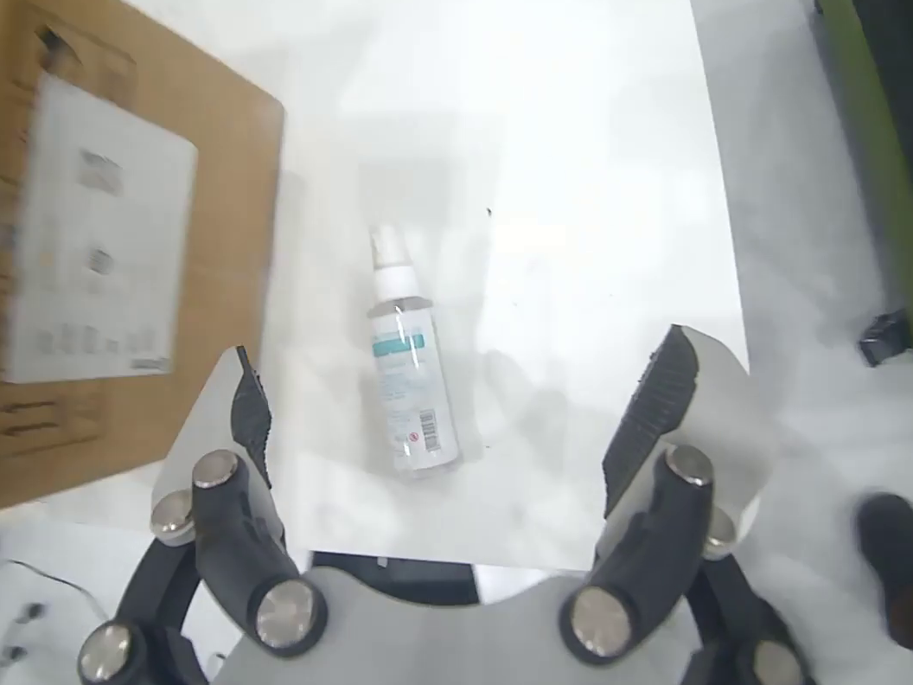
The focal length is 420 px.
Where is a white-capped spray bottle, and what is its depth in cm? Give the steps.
Position in the image: (405, 344)
Opposite edges: (383, 225), (429, 472)
Span in the image = sqrt((429 - 383)^2 + (472 - 225)^2) = 251 px
Physical span ≈ 15.1 cm
Depth = focal length * physical span / span in the image = 420 * 15.1 / 251 = 25.3 cm
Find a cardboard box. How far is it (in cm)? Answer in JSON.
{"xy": [43, 21], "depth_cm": 15.1}
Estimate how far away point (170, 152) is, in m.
0.212
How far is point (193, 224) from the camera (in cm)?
23.1
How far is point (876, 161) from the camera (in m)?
0.566
